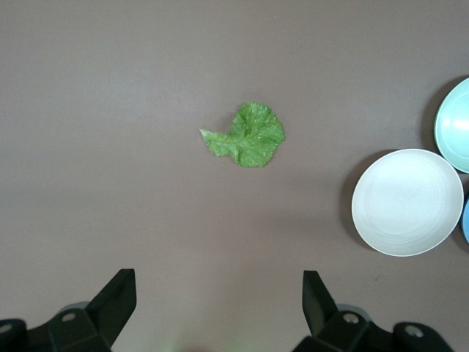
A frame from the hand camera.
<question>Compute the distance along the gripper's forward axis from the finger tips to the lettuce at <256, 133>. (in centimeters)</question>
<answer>42.6cm.</answer>
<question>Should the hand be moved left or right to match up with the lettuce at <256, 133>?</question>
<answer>Right.</answer>
